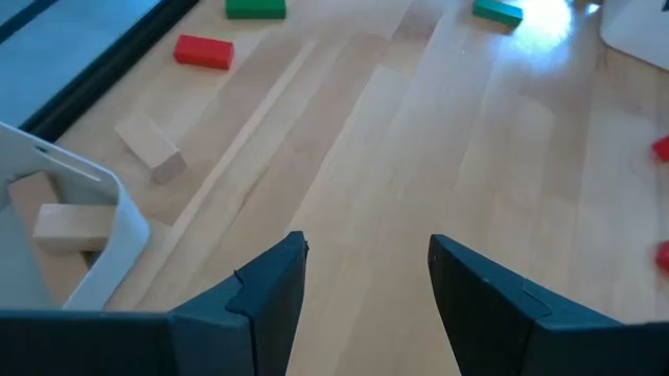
finger-to-plain tan wooden block located at <144, 139> gap ... 29 centimetres
